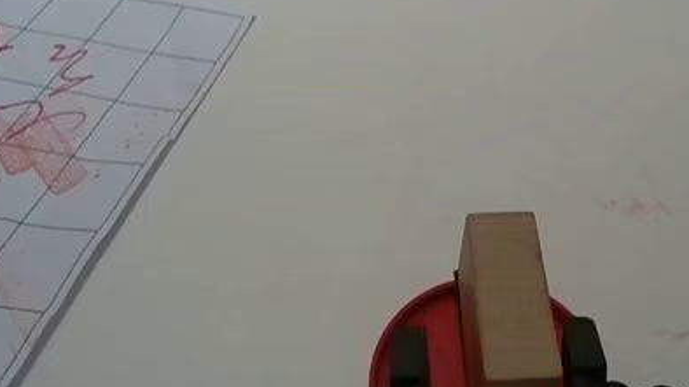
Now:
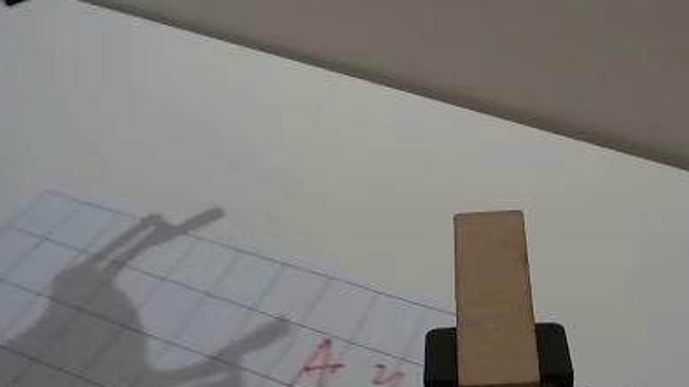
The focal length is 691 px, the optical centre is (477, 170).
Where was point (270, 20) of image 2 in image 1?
out of view
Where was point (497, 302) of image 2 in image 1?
moved
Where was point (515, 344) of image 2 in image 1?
moved
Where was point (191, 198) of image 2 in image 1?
out of view
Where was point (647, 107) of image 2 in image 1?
out of view
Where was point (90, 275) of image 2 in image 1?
out of view
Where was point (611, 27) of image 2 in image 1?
out of view
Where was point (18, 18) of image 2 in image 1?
out of view
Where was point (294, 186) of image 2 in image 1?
out of view
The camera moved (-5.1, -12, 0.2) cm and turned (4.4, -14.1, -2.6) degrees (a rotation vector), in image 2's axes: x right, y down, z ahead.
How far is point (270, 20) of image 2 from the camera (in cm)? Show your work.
In image 1: out of view, so can't triangulate
Depth by eye ≈ 44.8 cm
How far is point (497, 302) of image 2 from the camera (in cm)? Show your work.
In image 1: it moved, so can't triangulate
Depth by eye ≈ 16.6 cm
